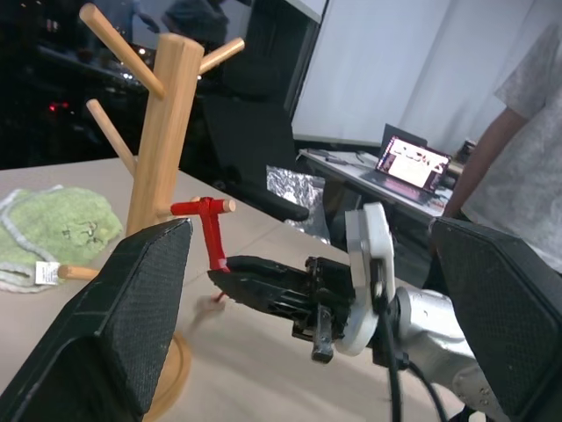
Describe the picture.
A wooden rack with pegs stands on a table with a red strap-like item on one peg, while a second robot arm reaches toward it, with a green and white cloth on the left and a person and a laptop in the background.
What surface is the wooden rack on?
It stands on a light beige tabletop.
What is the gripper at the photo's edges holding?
Nothing.
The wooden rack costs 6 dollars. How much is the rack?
The rack costs 6 dollars.
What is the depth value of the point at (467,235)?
About 8 centimeters.
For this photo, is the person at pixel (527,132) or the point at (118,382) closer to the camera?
The point at (118,382).
